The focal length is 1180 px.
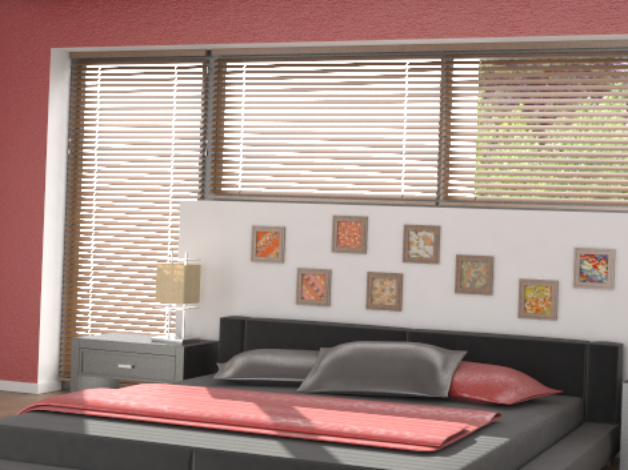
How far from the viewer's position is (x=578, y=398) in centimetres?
555

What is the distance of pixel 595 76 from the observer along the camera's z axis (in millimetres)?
6129

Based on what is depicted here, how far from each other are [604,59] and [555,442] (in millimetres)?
2115

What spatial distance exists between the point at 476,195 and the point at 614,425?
1504 mm

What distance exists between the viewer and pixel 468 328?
6.05 m

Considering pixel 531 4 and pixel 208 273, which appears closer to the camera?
pixel 531 4

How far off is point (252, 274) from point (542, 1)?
215 centimetres

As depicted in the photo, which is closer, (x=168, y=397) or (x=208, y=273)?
(x=168, y=397)

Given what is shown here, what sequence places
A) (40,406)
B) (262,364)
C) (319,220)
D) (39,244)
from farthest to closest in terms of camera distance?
(39,244) > (319,220) > (262,364) > (40,406)

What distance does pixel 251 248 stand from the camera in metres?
6.56

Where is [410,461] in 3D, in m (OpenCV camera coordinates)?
(0.32, 0.75, 3.94)

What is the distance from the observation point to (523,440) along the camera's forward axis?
14.9 ft

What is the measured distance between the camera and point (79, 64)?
738 cm

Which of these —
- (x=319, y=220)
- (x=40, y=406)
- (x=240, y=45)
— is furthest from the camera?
(x=240, y=45)

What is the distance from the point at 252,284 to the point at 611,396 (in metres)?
2.08

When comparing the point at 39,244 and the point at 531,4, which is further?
the point at 39,244

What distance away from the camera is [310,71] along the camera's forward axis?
22.1 ft

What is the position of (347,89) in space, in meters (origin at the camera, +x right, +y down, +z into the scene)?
(0.19, -0.82, 6.64)

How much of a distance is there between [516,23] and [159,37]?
7.02 feet

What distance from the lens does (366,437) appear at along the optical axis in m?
4.19

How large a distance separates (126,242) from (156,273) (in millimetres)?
819

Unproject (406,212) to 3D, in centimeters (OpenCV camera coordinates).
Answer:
(49, -12, 620)

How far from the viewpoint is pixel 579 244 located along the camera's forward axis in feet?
19.1
